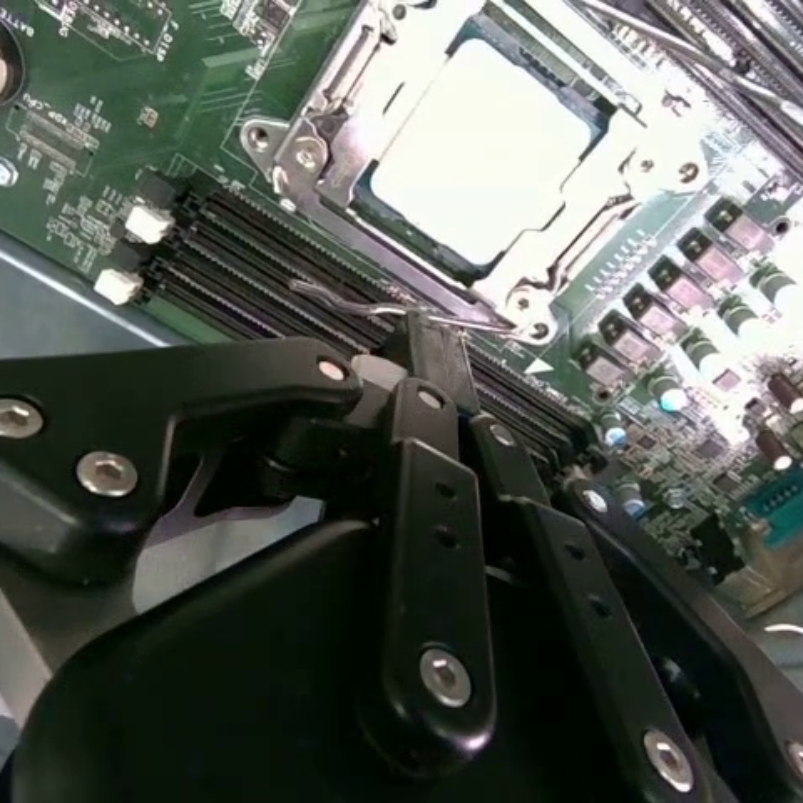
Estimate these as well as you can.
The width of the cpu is 4 centimeters.
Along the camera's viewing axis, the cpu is 16 centimeters out.
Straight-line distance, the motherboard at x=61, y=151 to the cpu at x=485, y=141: 11 centimeters.
